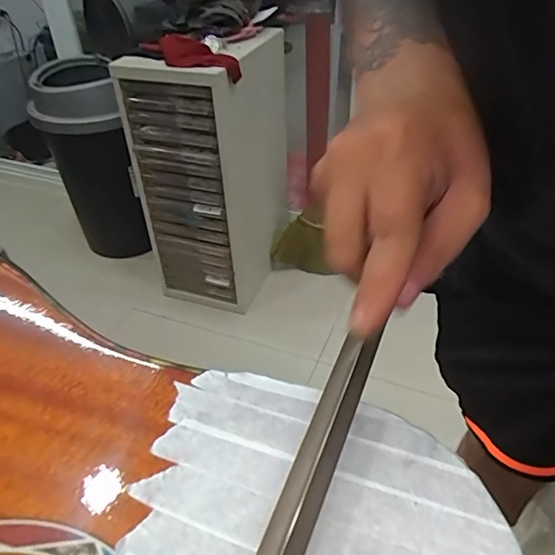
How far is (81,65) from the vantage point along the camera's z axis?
5.661 feet

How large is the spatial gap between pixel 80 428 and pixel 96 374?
2.7 cm

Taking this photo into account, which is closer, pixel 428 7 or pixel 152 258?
pixel 428 7

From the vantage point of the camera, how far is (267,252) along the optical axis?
1.637 m

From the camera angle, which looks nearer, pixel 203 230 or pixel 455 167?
pixel 455 167

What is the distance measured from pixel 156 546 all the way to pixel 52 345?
108mm

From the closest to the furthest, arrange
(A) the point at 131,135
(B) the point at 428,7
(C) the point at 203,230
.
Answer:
(B) the point at 428,7
(A) the point at 131,135
(C) the point at 203,230

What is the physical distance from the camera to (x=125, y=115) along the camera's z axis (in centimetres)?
124.2

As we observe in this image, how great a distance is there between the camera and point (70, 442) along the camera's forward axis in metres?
0.189

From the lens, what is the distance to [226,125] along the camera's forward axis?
1.172 metres

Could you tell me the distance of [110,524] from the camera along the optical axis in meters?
0.165

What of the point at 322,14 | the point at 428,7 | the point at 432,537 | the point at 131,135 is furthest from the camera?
the point at 322,14

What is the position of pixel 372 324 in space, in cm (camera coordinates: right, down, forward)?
(3.7, 1.8, 19.3)

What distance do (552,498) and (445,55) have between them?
0.582 meters

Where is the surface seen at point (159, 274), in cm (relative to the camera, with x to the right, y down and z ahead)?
(-40.6, -0.9, 171.3)

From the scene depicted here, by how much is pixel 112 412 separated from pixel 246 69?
1.164m

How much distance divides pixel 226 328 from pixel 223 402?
1.289 m

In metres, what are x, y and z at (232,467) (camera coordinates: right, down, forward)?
(-0.016, 0.069, 0.181)

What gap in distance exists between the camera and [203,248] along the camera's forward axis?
1436 mm

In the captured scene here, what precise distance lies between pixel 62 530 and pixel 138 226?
1.721 metres

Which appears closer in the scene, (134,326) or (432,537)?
(432,537)

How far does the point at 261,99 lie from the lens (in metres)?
1.324

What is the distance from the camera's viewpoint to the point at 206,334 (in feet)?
4.819
